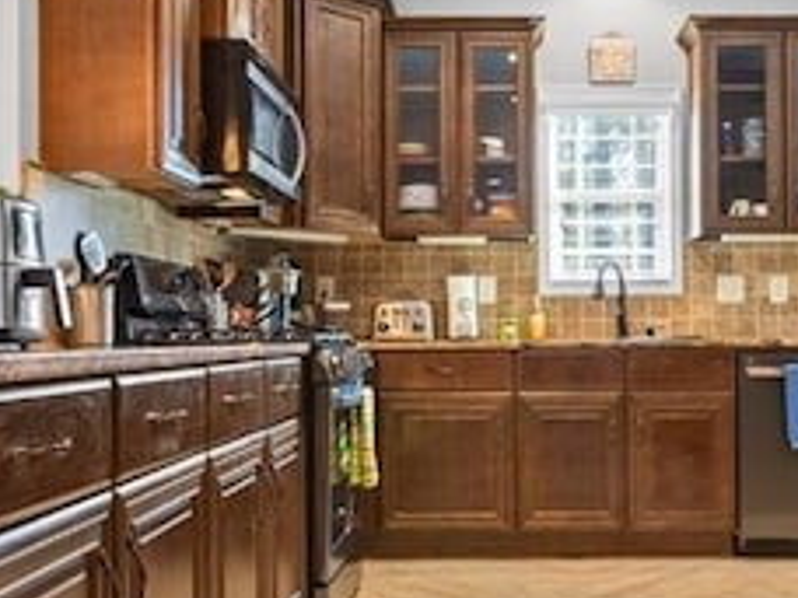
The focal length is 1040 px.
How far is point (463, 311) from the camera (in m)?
4.715
